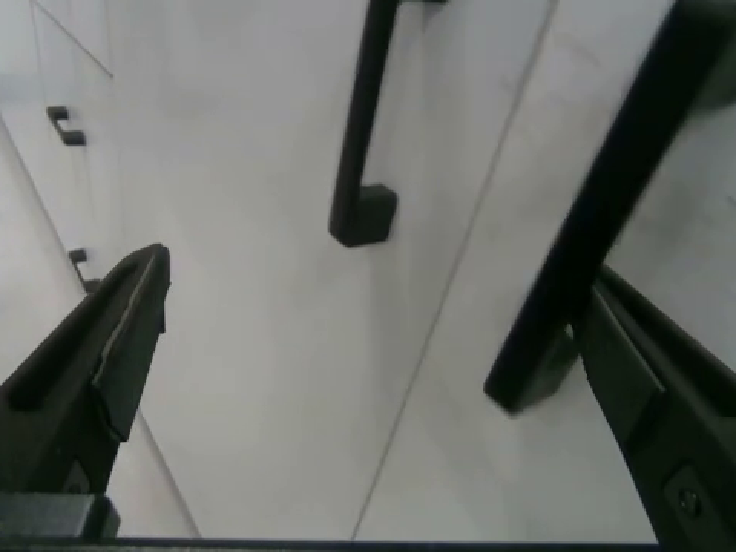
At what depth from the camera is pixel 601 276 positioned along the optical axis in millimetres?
113

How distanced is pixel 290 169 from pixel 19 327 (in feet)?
2.805

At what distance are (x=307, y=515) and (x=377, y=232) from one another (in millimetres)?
232

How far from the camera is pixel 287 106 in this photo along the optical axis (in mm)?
242

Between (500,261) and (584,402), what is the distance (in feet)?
0.167

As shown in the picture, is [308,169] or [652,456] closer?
[652,456]

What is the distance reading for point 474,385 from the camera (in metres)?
0.193

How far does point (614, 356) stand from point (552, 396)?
0.241 feet

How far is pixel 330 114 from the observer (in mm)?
218

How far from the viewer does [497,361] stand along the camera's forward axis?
0.498ft

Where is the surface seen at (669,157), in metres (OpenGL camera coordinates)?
(0.073, 0.029, -0.127)

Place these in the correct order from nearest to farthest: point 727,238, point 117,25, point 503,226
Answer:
1. point 727,238
2. point 503,226
3. point 117,25

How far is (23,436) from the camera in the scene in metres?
0.066

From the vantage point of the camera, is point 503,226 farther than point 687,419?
Yes

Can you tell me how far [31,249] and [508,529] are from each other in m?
1.162

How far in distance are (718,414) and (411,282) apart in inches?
5.15

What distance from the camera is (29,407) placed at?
0.072 metres

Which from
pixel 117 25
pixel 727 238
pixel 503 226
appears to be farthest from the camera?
pixel 117 25

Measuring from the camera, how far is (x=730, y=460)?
0.072m

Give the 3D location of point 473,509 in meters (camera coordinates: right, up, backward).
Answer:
(0.043, -0.097, -0.210)

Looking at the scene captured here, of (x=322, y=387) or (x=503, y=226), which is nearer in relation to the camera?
(x=503, y=226)

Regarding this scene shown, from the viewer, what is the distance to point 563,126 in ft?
0.476

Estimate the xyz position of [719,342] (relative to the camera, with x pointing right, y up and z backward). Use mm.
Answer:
(85, -16, -128)
